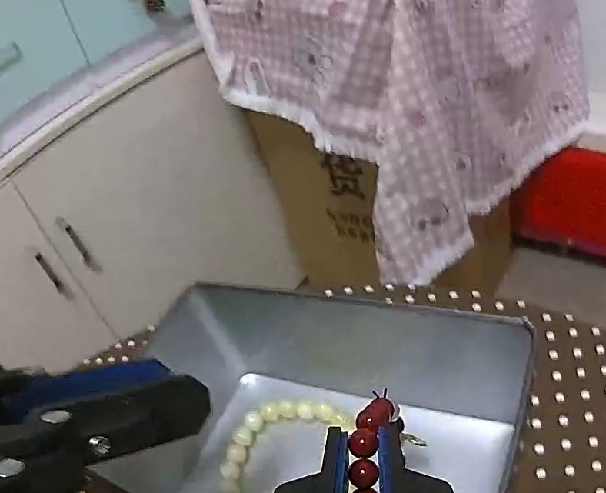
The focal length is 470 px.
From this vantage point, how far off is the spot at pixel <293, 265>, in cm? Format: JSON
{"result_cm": 126.1}
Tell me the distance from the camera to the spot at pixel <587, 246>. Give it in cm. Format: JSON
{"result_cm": 108.5}
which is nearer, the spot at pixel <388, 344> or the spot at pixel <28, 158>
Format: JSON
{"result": "spot at pixel <388, 344>"}
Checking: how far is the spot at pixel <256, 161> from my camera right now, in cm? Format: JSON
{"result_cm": 107.9}
